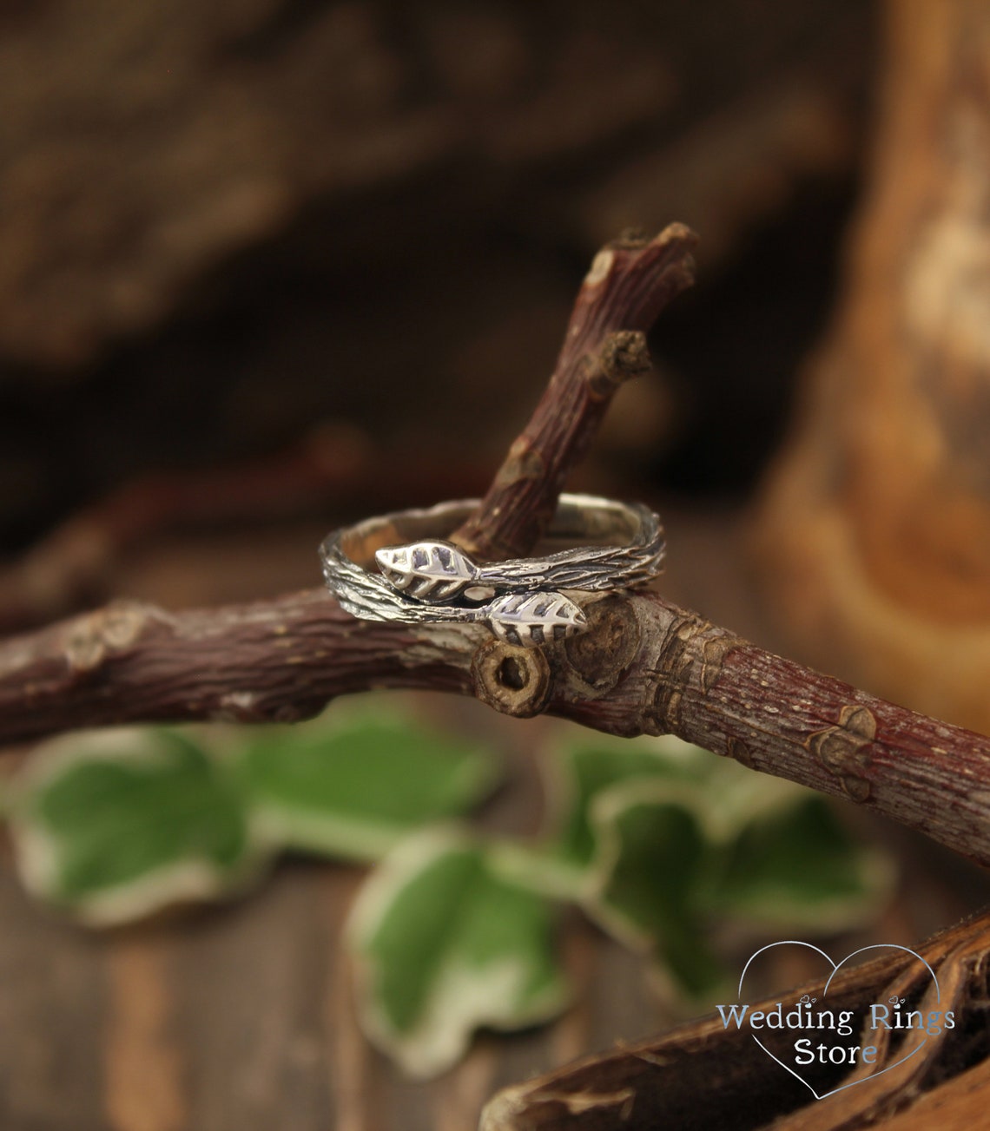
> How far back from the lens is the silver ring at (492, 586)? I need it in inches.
Estimated at 3.8 inches.
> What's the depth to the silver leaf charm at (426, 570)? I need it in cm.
Roughly 9.7 centimetres.
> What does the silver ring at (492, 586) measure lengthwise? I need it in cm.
Best guess, 2.0 centimetres.
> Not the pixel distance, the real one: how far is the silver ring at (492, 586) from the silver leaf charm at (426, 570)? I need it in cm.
It comes to 0.4 centimetres.
